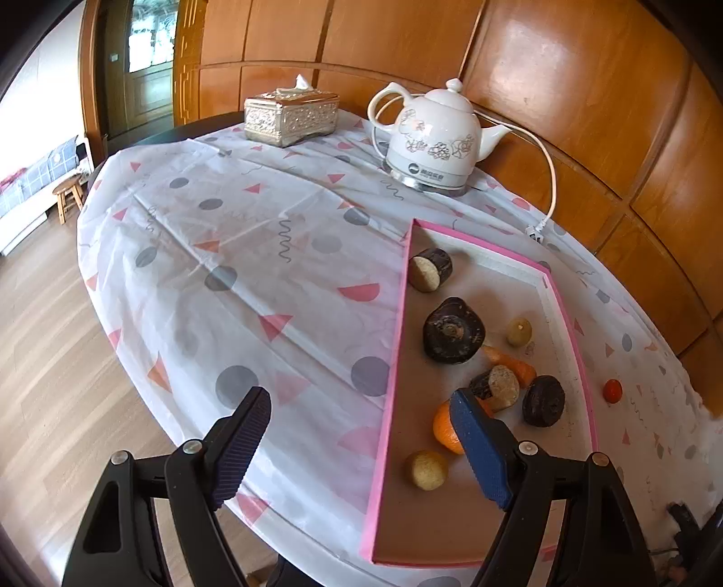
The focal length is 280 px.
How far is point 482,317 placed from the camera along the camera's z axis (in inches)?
9.77

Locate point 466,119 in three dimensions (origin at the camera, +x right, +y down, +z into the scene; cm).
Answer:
(16.0, -29.3, 31.9)

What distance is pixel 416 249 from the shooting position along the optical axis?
11.47 inches

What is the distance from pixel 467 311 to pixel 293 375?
135 millimetres

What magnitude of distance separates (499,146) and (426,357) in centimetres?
46.2

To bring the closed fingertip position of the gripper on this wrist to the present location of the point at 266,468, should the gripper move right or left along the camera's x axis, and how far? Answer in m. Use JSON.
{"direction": "left", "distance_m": 0.057}

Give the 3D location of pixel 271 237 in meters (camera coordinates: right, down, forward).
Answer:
(-0.089, -0.079, 0.266)

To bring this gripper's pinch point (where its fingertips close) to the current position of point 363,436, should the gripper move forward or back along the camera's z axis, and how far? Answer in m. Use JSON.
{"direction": "forward", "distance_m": 0.034}

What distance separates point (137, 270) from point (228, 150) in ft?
1.052

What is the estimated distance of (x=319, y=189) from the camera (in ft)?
1.072

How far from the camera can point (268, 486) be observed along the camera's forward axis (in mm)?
145

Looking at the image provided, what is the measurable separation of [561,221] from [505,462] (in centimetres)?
54.1

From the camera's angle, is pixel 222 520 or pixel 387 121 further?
pixel 387 121

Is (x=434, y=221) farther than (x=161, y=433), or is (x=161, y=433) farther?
(x=434, y=221)

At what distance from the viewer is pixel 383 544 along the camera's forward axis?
0.397 feet

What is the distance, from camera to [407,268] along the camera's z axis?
0.225 meters

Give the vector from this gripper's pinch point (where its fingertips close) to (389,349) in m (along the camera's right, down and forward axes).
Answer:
(0.023, -0.009, 0.079)

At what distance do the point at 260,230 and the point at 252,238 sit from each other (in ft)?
0.052

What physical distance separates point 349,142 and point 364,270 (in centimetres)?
37.0

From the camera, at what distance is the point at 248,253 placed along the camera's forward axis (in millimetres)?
245

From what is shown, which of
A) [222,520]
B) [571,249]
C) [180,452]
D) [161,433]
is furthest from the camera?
[571,249]

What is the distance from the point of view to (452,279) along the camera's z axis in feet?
0.894

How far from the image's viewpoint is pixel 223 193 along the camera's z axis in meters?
0.311

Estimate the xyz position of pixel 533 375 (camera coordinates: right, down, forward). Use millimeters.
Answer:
(142, 50, 191)

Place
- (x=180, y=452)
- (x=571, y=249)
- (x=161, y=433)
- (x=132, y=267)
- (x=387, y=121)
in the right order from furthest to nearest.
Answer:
(x=387, y=121), (x=571, y=249), (x=132, y=267), (x=161, y=433), (x=180, y=452)

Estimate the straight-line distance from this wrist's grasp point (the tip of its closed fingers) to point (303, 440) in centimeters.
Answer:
6.1

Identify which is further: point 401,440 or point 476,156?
point 476,156
